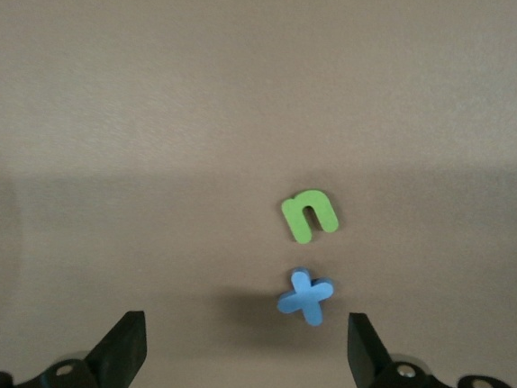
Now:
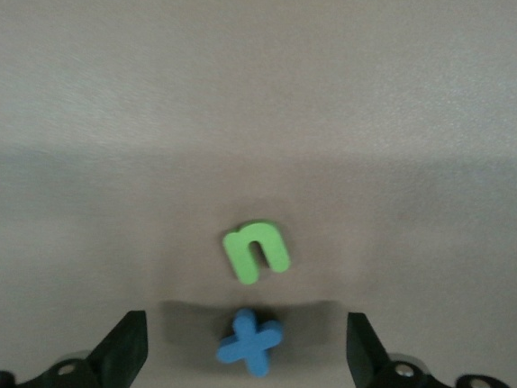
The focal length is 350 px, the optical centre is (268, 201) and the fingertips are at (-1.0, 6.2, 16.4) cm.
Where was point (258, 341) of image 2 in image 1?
[313, 294]
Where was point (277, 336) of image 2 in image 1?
[330, 289]
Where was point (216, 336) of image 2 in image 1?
[277, 290]
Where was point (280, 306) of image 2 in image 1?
[331, 263]
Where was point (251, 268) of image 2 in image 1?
[306, 230]
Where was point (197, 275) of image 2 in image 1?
[259, 238]
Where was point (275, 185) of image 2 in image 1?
[323, 159]
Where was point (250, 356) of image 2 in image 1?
[307, 307]
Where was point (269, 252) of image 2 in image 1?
[321, 215]
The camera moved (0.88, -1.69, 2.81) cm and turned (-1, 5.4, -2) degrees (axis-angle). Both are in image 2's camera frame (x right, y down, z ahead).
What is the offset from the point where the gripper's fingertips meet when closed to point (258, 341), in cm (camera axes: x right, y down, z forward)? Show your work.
Match in image 1: (313, 294)
Lens distortion: small
With the camera's turn undone = (313, 294) rotated by (1, -5.4, 2) degrees = (277, 288)
Shift in y = 288 - 341 = -53 px
Pixels from centre = 288 - 201 = 87 px
Depth = (focal length · move down - pixels from centre · move ahead) / shift = (350 · (-1.69) - 87 · 2.81) / (-53) = (-591.5 - 244.47) / (-53) = -835.97 / (-53) = 15.8 cm
Right of the camera = (x - centre x) · depth / focal length = (258 - 268) · 15.8 / 350 = -0.5 cm
Down from the camera = (y - centre y) · depth / focal length = (341 - 201) · 15.8 / 350 = 6.3 cm
Offset = (right, down, depth) - fingertips = (-0.5, 6.3, 15.8) - (-1.0, 6.2, 16.4) = (0.5, 0.1, -0.6) cm
Between the fingers? yes
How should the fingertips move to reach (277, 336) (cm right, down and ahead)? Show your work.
Match in image 1: (330, 289)
Lens distortion: small
With the camera's turn undone = (330, 289) rotated by (1, -5.4, 2) degrees = (293, 283)
Shift in y = 283 - 336 = -53 px
Pixels from centre = 283 - 201 = 82 px
Depth = (focal length · move down - pixels from centre · move ahead) / shift = (350 · (-1.69) - 82 · 2.81) / (-53) = (-591.5 - 230.42) / (-53) = -821.92 / (-53) = 15.5 cm
Right of the camera = (x - centre x) · depth / focal length = (277 - 268) · 15.5 / 350 = 0.4 cm
Down from the camera = (y - centre y) · depth / focal length = (336 - 201) · 15.5 / 350 = 6.0 cm
Offset = (right, down, depth) - fingertips = (0.4, 6.0, 15.5) - (-1.0, 6.2, 16.4) = (1.4, -0.2, -0.9) cm
Between the fingers? yes
